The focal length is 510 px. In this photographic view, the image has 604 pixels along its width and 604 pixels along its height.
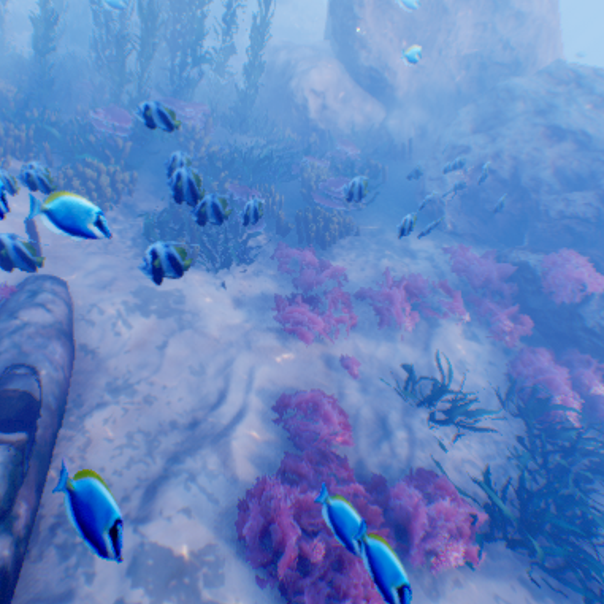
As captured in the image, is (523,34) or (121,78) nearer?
(121,78)

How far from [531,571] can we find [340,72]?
49.1 feet

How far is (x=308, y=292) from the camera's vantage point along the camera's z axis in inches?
448

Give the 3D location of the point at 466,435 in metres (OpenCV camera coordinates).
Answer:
(2.86, 2.25, 9.55)

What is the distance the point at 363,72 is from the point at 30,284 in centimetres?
1311

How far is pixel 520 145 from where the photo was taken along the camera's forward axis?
1450 cm

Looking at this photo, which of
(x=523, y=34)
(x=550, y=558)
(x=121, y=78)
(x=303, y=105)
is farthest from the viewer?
(x=523, y=34)

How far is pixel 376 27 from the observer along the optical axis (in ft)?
53.5

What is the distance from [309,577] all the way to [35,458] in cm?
333

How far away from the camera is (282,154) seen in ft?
51.3

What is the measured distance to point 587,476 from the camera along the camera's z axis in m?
9.24

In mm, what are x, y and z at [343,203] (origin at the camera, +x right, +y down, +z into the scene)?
(1099, -2759, 13739)

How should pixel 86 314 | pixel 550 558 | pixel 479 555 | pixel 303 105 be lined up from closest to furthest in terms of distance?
pixel 479 555, pixel 550 558, pixel 86 314, pixel 303 105

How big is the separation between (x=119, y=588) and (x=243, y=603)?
129 cm

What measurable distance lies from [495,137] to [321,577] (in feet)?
43.0

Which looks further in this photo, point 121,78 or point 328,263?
point 121,78

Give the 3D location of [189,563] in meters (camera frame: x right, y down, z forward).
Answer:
(-1.27, 2.84, 5.97)

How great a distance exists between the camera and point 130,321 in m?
9.14

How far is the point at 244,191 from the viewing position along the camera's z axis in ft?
41.1

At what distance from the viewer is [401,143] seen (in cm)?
1627

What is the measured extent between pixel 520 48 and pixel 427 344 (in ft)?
42.5

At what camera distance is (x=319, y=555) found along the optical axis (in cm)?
615

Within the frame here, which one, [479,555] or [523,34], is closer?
[479,555]
